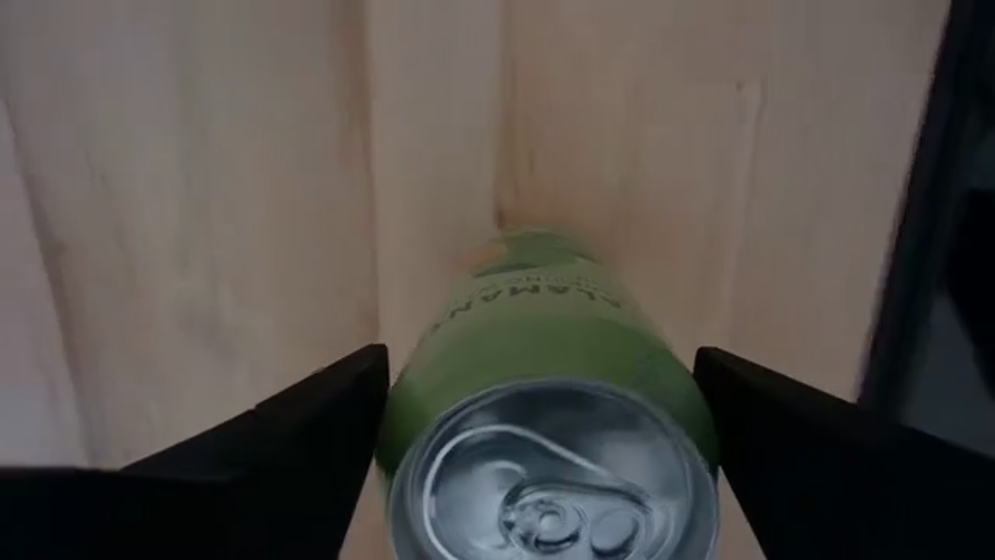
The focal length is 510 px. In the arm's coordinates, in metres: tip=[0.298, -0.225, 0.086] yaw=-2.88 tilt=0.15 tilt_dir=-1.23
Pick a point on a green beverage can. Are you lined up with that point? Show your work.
Green beverage can: at (548, 450)
Where the gripper would land: (547, 372)
Gap right in the picture ≈ -0.002 m
Gap up in the picture ≈ 0.000 m
Picture right, in the arm's axes = (cos(yaw), sin(yaw)) = (cos(-2.88), sin(-2.88)) = (-0.966, -0.259)
Picture up, in the arm's axes = (-sin(yaw), cos(yaw)) = (0.259, -0.966)
Move = gap right × picture right + gap up × picture up = -0.002 × (-0.966, -0.259) + 0.000 × (0.259, -0.966) = (0.002, 0.001) m
New position = tip + move = (0.298, -0.225) + (0.002, 0.001) = (0.300, -0.224) m
Length of the move = √(0.002² + 0.001²) = 0.002 m
Lined up (within 0.02 m)? 0.002 < 0.02, so yes
